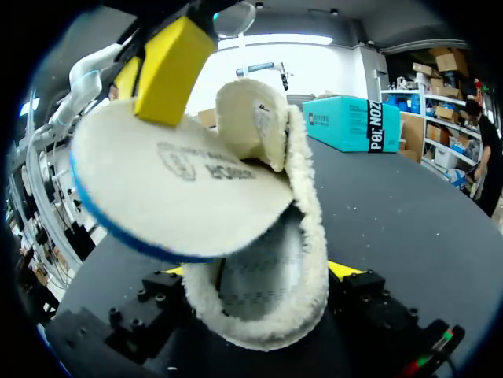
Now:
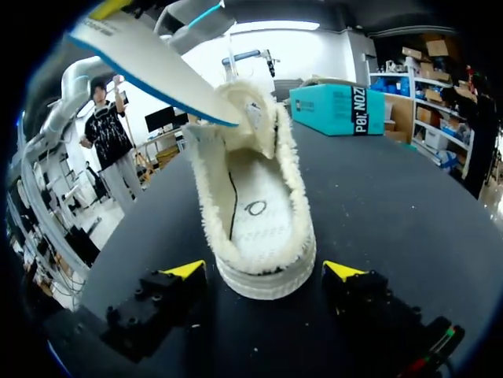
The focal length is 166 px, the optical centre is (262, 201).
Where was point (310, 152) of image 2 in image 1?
[325, 169]
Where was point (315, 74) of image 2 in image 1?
[328, 90]
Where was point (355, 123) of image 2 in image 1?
[371, 139]
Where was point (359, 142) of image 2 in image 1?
[375, 160]
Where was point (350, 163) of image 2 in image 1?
[368, 182]
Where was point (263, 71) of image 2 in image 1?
[276, 83]
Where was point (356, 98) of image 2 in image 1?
[372, 112]
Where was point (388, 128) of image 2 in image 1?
[400, 147]
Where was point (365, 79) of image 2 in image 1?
[377, 96]
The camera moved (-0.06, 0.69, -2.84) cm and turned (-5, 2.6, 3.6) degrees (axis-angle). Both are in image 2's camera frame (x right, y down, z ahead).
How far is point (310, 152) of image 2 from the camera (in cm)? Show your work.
Same point in image 1: (325, 169)
Lens distortion: small
Corrected for the turn = (325, 169) rotated by (5, -2.6, -3.6) degrees = (315, 151)
Parallax in x = 315 − 310 = 5 px, too small to triangulate
Depth ≈ 31.3 cm
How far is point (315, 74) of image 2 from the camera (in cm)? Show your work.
Same point in image 1: (328, 90)
Lens distortion: too large to triangulate
Depth ≈ 271.3 cm
